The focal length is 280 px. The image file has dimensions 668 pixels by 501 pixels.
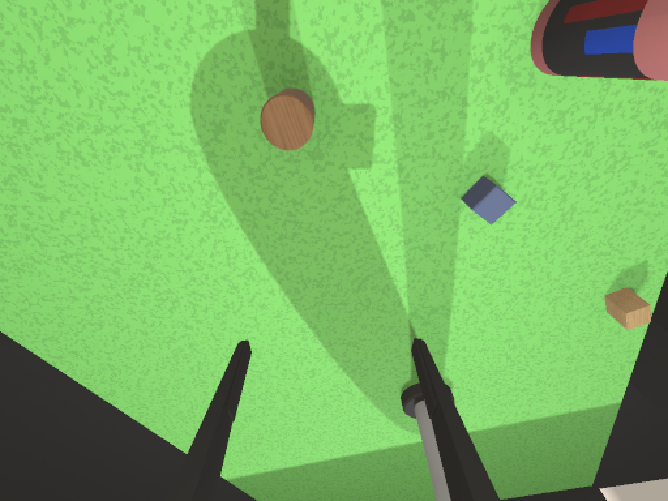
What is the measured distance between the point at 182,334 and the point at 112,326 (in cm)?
9.1

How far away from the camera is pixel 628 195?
0.305 m

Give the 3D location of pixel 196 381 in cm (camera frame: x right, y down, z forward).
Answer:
(-22.5, 21.5, 46.6)

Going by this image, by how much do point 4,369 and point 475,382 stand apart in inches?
102.23

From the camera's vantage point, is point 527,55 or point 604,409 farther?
point 604,409

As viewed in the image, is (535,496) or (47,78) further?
(535,496)

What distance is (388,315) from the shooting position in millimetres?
394

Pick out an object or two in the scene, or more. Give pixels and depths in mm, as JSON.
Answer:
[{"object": "block", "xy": [628, 308], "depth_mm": 360}, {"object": "cube", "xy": [488, 200], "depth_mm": 271}, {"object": "cylinder", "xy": [288, 119], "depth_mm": 202}]

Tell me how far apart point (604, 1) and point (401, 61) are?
0.124 meters

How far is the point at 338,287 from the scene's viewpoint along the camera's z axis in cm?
36.5

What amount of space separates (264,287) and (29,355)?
2.195m

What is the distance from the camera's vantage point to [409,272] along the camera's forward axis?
13.94 inches

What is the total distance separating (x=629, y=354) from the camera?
0.458m

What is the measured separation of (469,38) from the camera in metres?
0.227

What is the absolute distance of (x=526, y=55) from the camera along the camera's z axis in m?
0.234

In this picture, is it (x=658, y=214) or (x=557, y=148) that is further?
(x=658, y=214)

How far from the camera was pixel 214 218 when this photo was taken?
0.307 m

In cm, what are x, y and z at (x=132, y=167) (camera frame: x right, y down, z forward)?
(-19.5, -8.0, 27.5)
